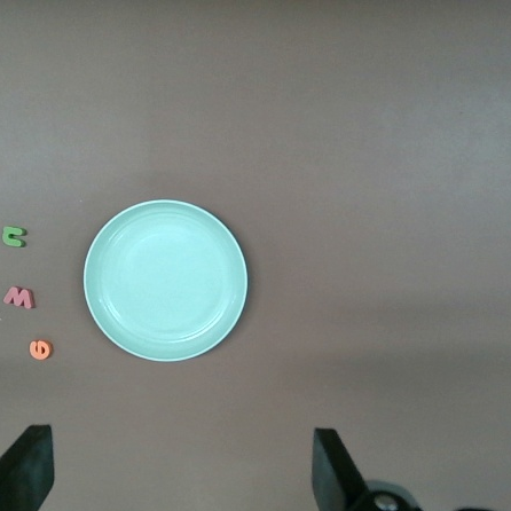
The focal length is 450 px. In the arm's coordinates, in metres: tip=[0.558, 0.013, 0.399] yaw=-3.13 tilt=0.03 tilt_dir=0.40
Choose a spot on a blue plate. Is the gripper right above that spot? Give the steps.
Blue plate: pixel (165, 281)
Going straight down, the gripper lands at: (212, 284)
Gap right in the picture ≈ -0.058 m
Gap up in the picture ≈ 0.005 m
Picture right, in the arm's axes = (cos(yaw), sin(yaw)) = (cos(-3.13), sin(-3.13)) = (-1.000, -0.012)
Picture up, in the arm's axes = (-sin(yaw), cos(yaw)) = (0.012, -1.000)
Move = gap right × picture right + gap up × picture up = -0.058 × (-1.000, -0.012) + 0.005 × (0.012, -1.000) = (0.058, -0.004) m
Goal = tip + move = (0.558, 0.013) + (0.058, -0.004) = (0.616, 0.009) m
Length of the move = √(0.058² + (-0.004)²) = 0.058 m
Lined up (within 0.02 m)? 0.058 ≥ 0.02, so no
